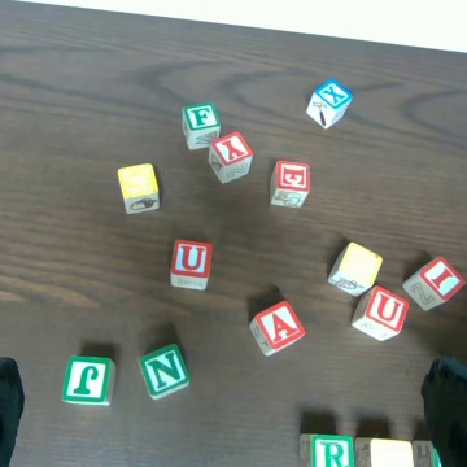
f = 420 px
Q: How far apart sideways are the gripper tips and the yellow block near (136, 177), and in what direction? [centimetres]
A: Left 7.1 cm.
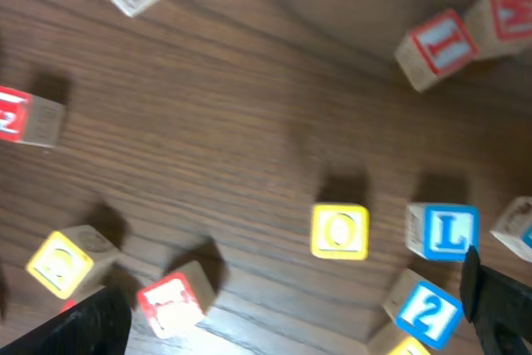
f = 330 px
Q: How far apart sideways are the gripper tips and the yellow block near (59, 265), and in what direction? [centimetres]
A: Left 13.2 cm.
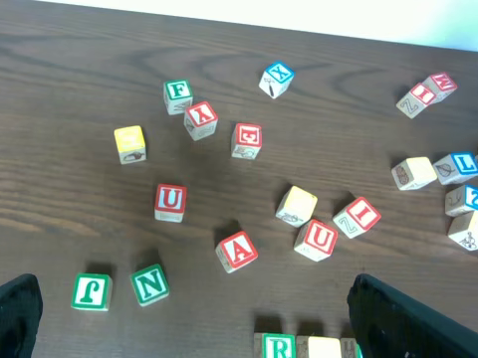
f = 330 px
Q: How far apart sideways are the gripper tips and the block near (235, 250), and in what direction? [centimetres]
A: Right 4.2 cm.
